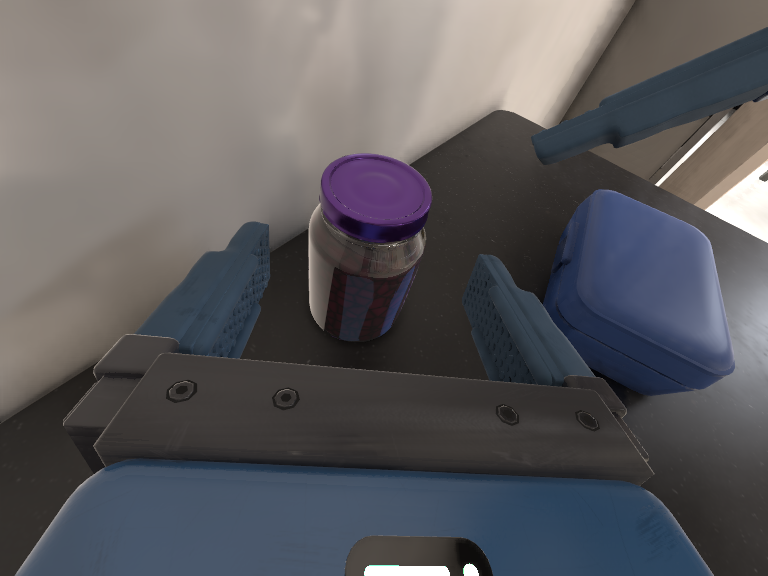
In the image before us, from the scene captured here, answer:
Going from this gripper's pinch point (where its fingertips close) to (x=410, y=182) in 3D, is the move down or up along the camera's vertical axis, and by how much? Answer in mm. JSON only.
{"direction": "up", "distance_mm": 57}

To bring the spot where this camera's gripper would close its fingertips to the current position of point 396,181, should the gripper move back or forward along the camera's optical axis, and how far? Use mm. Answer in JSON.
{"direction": "forward", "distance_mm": 54}

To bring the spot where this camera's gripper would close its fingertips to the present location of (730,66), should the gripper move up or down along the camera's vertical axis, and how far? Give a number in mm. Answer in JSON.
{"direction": "up", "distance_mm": 62}

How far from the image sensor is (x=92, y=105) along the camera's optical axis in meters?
0.15

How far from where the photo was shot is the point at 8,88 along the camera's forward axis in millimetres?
129

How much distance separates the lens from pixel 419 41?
0.32m

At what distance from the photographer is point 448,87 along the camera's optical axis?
42.2 centimetres

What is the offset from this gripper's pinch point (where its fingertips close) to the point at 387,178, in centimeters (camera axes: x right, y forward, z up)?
(0.7, 5.3, 5.9)

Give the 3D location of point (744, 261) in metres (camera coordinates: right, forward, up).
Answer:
(0.524, 0.470, 0.038)

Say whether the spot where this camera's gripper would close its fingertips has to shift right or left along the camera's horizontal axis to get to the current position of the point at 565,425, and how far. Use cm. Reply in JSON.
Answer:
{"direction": "right", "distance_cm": 4.1}

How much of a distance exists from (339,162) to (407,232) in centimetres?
6.5

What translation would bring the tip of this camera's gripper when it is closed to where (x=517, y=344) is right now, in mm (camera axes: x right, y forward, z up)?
(48, -47, -29)

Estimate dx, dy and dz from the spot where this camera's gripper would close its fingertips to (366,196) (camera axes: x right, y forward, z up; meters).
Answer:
(-0.006, 0.039, 0.044)

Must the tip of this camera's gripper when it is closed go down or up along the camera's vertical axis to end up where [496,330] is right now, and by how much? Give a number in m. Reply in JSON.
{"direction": "down", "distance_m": 0.027}

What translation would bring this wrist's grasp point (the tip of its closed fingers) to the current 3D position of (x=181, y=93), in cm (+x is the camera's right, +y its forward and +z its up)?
(-10.7, 2.6, 9.7)

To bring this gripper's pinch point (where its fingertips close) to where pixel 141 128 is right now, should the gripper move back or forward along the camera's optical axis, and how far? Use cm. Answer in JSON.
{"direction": "forward", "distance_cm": 2.1}

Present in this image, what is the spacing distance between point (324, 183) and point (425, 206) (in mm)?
62

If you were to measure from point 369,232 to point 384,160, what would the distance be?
6.4 cm

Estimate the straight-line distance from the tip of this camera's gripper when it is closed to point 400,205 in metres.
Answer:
0.06

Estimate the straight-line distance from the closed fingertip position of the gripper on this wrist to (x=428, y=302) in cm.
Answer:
18.0
